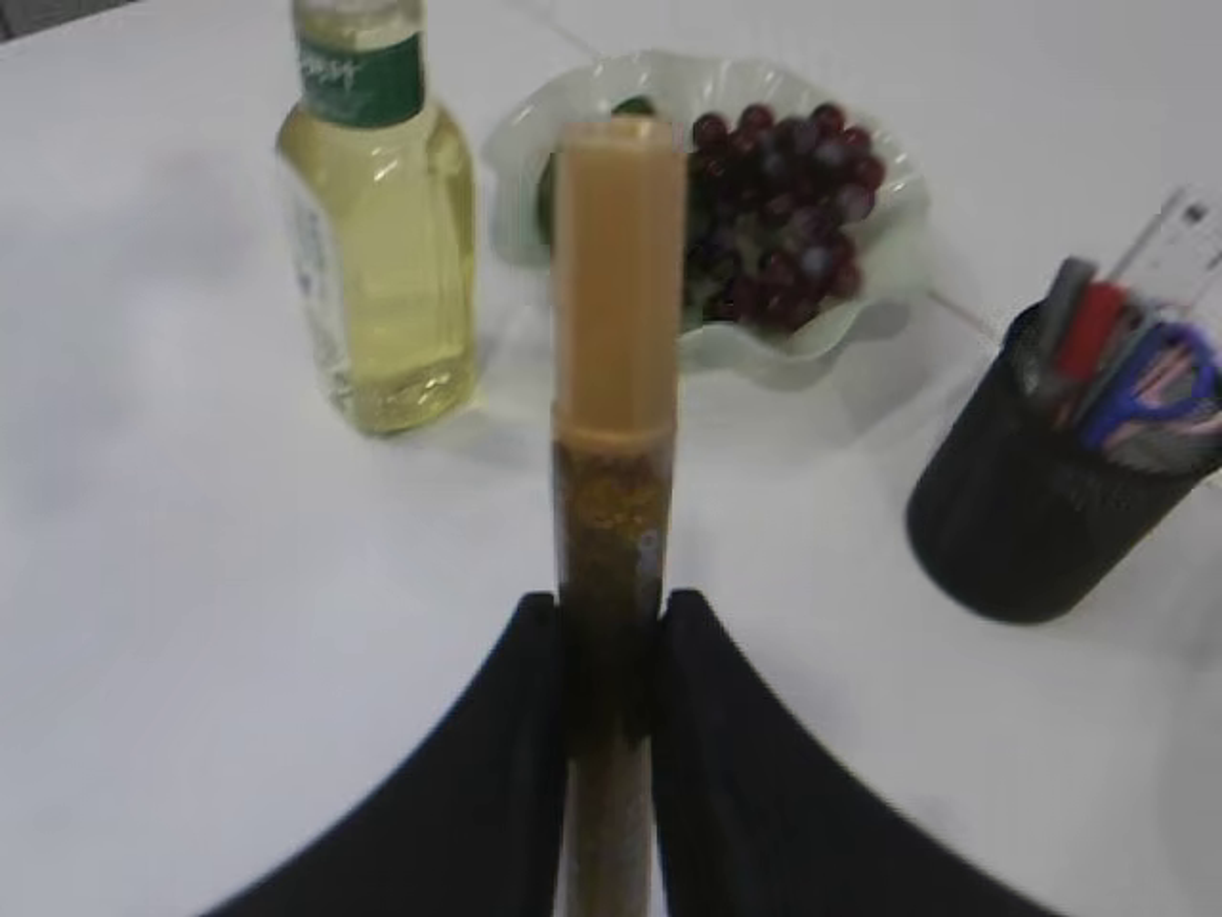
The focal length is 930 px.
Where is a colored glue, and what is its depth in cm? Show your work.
Location: (615, 480)
Opposite edges: (554, 515), (669, 515)
Size in the image = 669 − 554 = 115 px
True size ≈ 1.3 cm
Depth = focal length × true size ÷ size in the image = 930 × 1.3 ÷ 115 = 10.5 cm
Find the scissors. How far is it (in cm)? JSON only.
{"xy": [1156, 383], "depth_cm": 33.6}
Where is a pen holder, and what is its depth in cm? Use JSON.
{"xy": [1041, 518], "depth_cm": 33.5}
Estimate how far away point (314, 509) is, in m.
0.387
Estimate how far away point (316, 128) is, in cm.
30.7
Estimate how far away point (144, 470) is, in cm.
39.3
